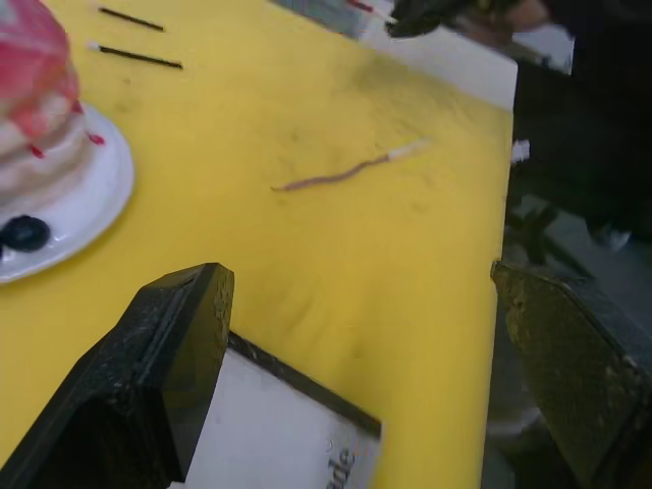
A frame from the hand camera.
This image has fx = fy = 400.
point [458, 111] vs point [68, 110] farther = point [458, 111]
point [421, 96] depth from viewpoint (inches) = 13.8
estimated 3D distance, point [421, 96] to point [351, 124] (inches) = 4.0
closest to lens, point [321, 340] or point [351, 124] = point [321, 340]
